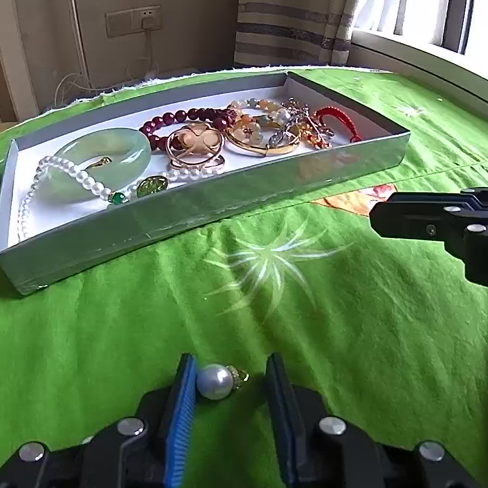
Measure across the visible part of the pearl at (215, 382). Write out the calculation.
Real span ≈ 1.4 cm
Edge pixels: (215, 363), (215, 399)
Span in the image = 399 - 363 = 36 px
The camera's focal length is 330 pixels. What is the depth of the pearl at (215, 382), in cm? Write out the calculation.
Distance = focal length × real span / span in the image = 330 × 1.4 / 36 = 12.8 cm
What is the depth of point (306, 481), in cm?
6.5
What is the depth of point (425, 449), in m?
0.064
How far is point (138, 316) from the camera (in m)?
0.147
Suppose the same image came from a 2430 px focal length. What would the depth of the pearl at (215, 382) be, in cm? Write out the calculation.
Distance = focal length × real span / span in the image = 2430 × 1.4 / 36 = 94.5 cm
